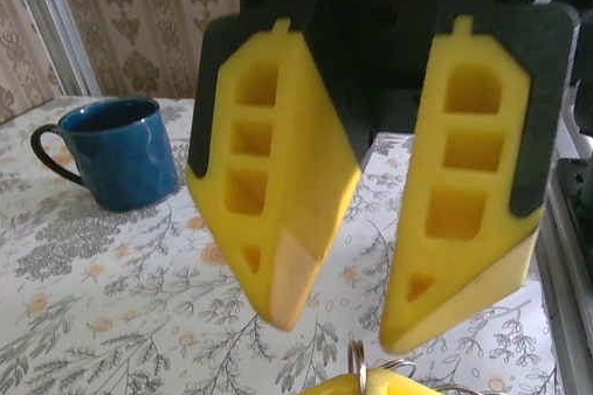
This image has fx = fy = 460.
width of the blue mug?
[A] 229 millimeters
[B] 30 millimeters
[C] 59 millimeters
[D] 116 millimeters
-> D
